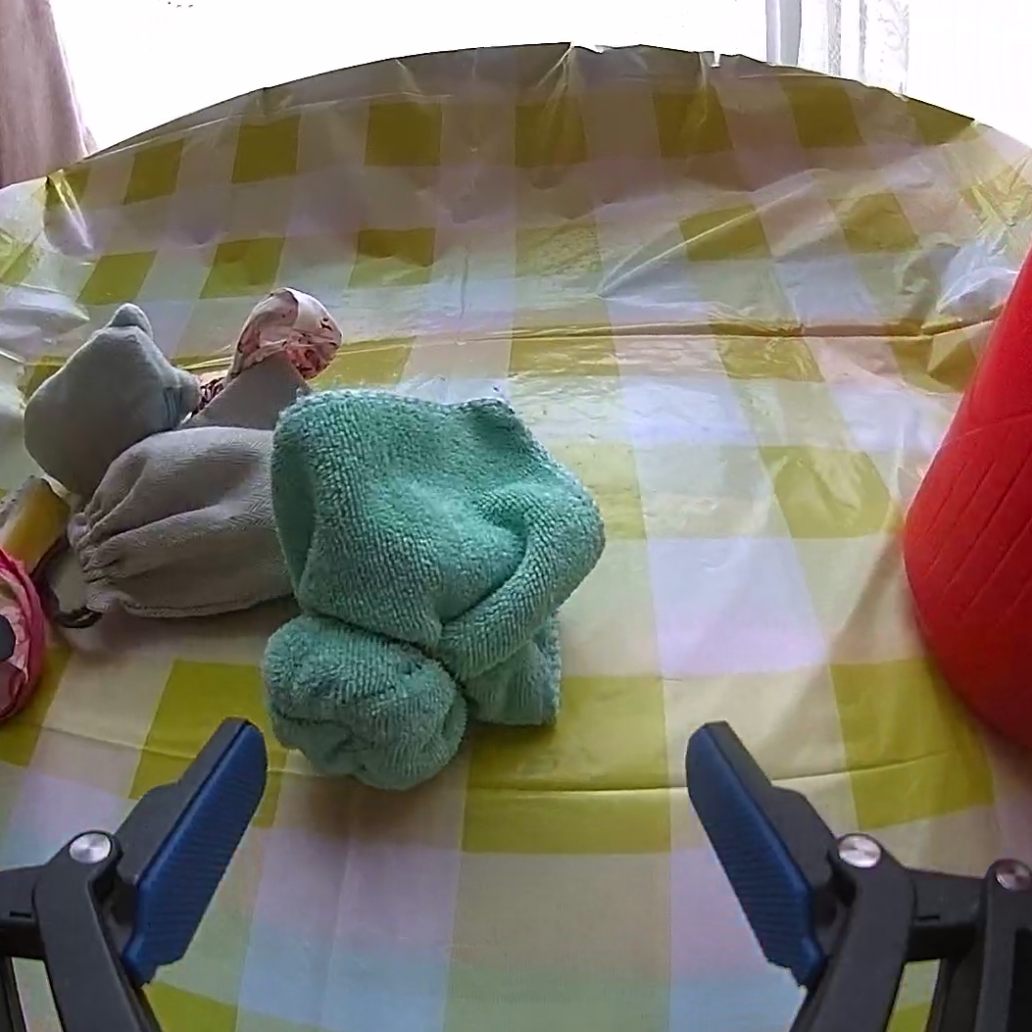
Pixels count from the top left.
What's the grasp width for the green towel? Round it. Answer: A gripper closing on the green towel needs an opening of about 7 cm.
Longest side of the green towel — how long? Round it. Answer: In real life, the green towel is about 10 cm long.
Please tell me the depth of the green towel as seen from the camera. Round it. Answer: The depth of the green towel is 14 cm.
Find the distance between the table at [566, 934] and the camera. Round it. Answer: The table lies at roughly 13 cm from the camera.
